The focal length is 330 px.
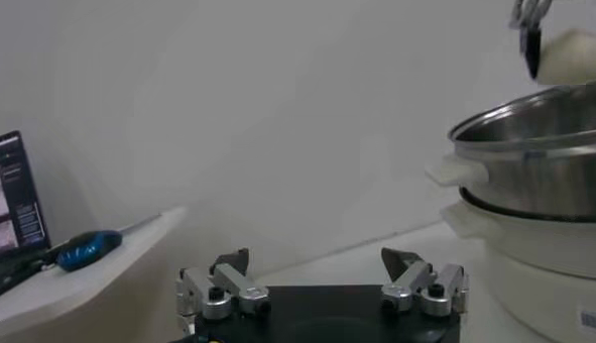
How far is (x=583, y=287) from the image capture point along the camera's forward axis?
0.28 m

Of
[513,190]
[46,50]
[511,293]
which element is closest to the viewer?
[513,190]

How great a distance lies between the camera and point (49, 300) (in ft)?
1.06

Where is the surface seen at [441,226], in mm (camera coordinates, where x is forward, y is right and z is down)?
(669, 289, 111)

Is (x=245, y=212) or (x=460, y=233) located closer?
(x=460, y=233)

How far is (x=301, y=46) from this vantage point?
0.65m

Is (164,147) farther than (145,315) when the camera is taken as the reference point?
No

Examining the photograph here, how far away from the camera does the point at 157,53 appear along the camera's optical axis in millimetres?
666

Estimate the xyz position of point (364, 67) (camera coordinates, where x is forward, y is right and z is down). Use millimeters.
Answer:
(647, 128, -201)

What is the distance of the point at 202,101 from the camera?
26.62 inches

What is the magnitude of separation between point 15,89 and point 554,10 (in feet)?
3.51

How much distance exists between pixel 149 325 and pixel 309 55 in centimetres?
70.4

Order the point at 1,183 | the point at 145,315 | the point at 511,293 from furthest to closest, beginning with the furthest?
the point at 145,315 > the point at 1,183 > the point at 511,293

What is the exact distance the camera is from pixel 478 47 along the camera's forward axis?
2.057ft

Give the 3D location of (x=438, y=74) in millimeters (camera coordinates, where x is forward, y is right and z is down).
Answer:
(640, 268, -186)

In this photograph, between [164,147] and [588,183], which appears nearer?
[588,183]

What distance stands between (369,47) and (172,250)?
0.59 meters

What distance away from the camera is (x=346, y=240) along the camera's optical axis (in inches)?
27.95

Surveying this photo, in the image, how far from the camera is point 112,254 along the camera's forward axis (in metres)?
0.43

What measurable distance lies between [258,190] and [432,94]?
394 millimetres

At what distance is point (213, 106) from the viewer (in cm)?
67.6

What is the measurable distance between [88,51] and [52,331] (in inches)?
26.10

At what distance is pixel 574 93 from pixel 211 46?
596 millimetres
